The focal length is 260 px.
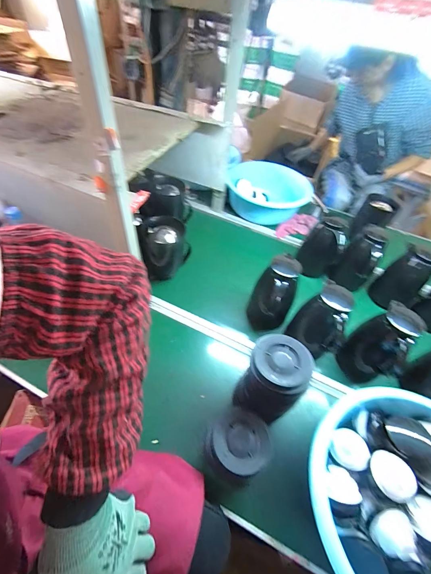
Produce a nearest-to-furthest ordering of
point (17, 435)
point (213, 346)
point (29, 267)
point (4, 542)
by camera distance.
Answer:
point (29, 267) → point (4, 542) → point (17, 435) → point (213, 346)

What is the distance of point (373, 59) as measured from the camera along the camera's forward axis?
1.06m

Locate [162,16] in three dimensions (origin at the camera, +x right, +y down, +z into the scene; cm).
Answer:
(-22.4, -114.5, 107.1)

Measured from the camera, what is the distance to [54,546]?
22.4cm

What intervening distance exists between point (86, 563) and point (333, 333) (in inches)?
24.37

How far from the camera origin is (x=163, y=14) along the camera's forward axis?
1.07 meters

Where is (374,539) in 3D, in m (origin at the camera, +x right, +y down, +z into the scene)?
(0.276, 0.440, 0.452)

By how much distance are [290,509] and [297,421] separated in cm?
17.6

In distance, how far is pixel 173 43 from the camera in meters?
1.09

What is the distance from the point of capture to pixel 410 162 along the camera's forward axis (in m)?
1.19

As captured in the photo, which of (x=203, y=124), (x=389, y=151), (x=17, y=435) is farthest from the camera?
(x=389, y=151)

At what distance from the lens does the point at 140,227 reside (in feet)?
2.40

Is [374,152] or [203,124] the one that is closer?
[203,124]

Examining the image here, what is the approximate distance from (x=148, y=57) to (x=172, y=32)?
8.13 inches

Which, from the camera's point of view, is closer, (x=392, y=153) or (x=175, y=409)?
(x=175, y=409)

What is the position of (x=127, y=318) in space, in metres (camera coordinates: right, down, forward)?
(-0.090, 0.032, 0.259)

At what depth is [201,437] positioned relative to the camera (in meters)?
0.57

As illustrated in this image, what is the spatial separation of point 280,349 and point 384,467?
286 mm

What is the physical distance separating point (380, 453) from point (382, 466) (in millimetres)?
23

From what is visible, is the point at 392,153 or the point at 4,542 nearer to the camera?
the point at 4,542

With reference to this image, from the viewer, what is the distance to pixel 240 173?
1.23 metres

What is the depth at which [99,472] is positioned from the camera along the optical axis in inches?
9.29

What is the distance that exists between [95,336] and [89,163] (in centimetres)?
60.5
